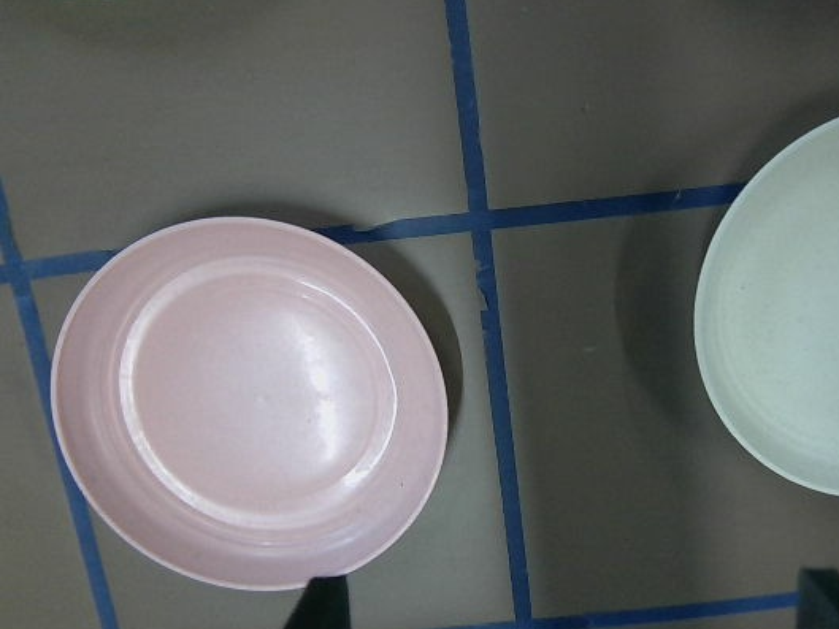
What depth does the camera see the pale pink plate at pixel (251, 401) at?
Around 348 millimeters.
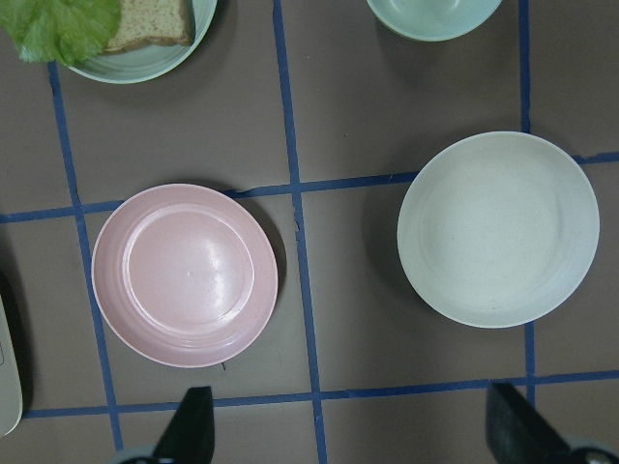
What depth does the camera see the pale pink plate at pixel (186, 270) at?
Around 506 millimeters.
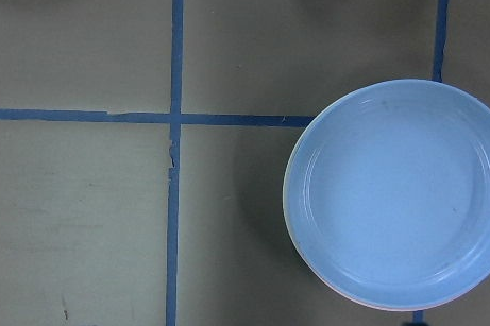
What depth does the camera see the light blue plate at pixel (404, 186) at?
Around 462 millimeters.
